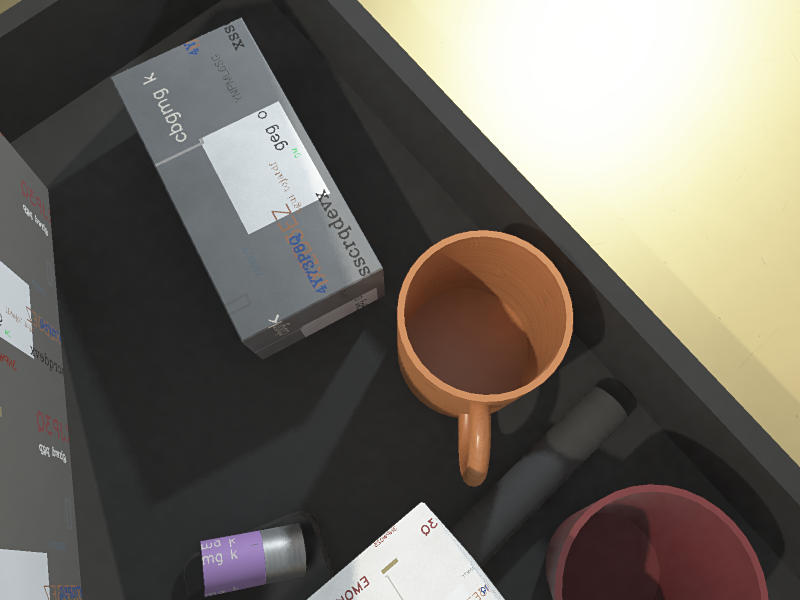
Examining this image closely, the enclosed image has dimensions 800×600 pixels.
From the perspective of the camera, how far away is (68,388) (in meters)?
0.39

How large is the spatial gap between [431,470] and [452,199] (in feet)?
0.54

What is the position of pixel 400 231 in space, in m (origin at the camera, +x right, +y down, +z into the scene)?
(0.000, -0.042, 0.416)

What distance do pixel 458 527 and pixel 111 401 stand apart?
0.21 metres

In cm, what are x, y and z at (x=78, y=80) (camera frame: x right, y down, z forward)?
(-20.3, -13.9, 42.7)

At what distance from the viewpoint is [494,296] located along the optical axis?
0.40 m

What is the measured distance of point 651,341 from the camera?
32.6cm

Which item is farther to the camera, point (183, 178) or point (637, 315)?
point (183, 178)

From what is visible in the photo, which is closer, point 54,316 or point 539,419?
point 54,316

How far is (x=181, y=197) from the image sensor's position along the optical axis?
0.36 m

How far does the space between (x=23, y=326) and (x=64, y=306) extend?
10.3cm

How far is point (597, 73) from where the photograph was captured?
446mm

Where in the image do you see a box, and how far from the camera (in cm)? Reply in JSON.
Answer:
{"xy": [250, 189], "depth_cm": 36.2}

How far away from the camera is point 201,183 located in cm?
36.3

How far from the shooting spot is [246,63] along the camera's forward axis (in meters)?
0.38

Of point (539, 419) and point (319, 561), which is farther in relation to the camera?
point (539, 419)

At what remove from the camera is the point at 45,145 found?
0.43 metres

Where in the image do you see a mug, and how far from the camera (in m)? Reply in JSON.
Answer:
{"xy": [480, 332], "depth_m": 0.396}

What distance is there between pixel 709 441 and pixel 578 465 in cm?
6.7
